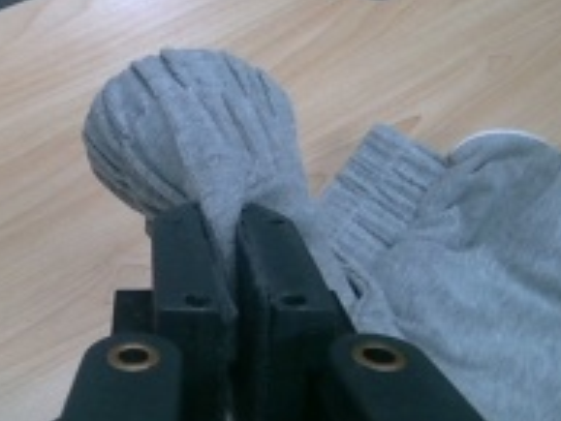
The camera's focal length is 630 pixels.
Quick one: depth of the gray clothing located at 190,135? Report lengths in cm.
13.4 centimetres
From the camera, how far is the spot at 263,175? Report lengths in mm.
132 millimetres
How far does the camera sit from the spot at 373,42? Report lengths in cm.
39.3 centimetres
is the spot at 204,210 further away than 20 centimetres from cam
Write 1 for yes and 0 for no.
0
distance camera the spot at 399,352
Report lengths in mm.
77 millimetres
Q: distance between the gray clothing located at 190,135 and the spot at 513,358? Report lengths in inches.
7.9 inches
